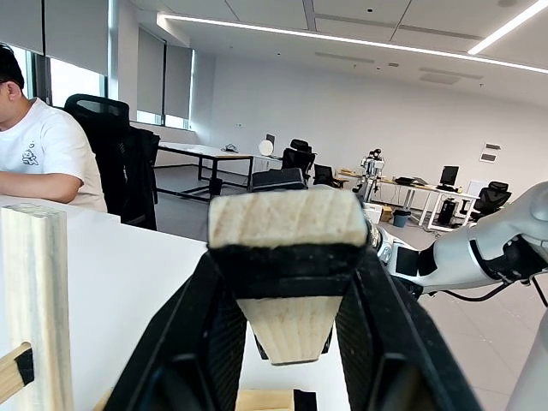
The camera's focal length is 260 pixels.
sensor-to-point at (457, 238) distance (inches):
13.7
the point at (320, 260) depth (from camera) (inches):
2.4
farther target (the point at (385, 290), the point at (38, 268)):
point at (38, 268)
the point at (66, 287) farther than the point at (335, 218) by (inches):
5.5
